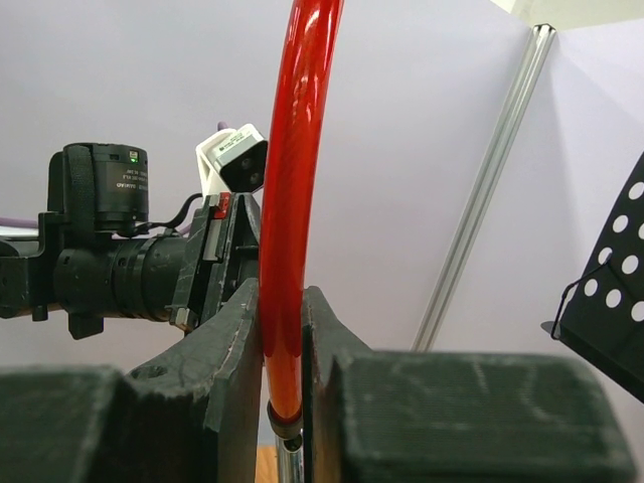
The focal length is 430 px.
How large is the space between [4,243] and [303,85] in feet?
0.998

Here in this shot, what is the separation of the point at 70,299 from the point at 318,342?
0.261m

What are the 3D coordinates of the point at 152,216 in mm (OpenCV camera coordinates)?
(-275, -40, 685)

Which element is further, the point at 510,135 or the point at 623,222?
the point at 510,135

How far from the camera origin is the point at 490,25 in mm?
845

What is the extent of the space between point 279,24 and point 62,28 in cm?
31.6

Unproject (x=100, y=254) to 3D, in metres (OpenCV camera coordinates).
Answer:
(-0.150, 0.008, 0.283)

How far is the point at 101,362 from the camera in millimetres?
715

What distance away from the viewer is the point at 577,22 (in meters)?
1.242

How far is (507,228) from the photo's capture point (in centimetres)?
87.5

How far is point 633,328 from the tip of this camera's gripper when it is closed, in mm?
478

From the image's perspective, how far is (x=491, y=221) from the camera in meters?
0.916

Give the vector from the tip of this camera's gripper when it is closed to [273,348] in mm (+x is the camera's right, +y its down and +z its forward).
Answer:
(0, 12, -32)

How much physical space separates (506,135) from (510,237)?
0.217m

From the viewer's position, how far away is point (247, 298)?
122 millimetres

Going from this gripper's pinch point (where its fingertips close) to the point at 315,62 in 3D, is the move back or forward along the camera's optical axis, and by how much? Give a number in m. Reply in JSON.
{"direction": "back", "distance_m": 0.049}

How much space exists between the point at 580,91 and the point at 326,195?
50.1cm

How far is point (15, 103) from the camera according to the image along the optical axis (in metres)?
0.571

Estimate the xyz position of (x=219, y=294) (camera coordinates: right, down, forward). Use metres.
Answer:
(-0.059, 0.030, 0.245)

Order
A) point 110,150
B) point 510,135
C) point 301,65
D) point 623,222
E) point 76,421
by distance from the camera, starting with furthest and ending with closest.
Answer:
point 510,135 → point 623,222 → point 110,150 → point 301,65 → point 76,421

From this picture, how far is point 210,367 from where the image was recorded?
0.246 ft

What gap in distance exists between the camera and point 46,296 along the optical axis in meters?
0.297

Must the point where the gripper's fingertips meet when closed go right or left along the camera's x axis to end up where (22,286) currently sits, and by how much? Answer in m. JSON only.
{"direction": "left", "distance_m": 0.195}

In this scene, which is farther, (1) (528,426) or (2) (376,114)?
(2) (376,114)

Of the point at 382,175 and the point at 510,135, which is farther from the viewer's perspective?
the point at 510,135

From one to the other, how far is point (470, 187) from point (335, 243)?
0.327 metres

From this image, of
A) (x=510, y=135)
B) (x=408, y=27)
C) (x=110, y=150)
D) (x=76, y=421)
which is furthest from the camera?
(x=510, y=135)
